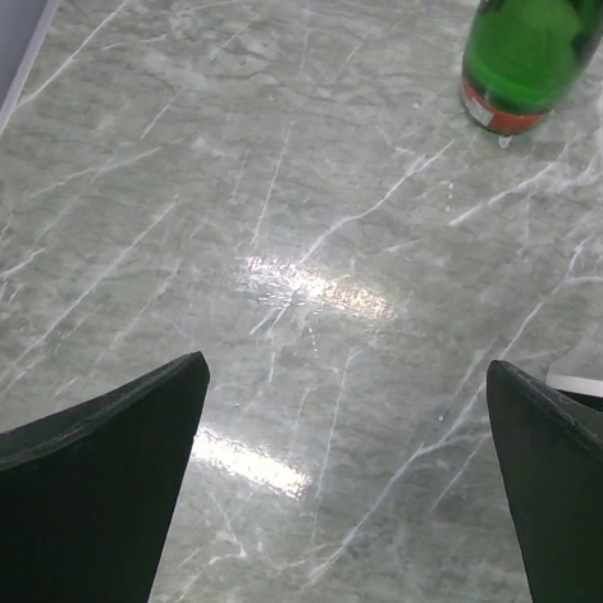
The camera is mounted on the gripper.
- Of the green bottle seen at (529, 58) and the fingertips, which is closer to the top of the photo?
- The green bottle seen at (529, 58)
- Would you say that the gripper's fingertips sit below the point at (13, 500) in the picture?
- No
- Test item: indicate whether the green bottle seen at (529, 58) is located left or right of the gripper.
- Right
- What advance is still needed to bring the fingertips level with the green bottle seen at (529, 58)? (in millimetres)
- 181 mm
